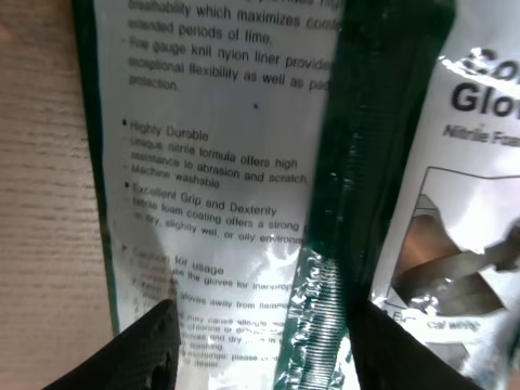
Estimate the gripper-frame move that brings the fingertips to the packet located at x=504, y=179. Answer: 62 mm right, 37 mm up and 10 mm forward.
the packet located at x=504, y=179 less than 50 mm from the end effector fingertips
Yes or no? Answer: No.
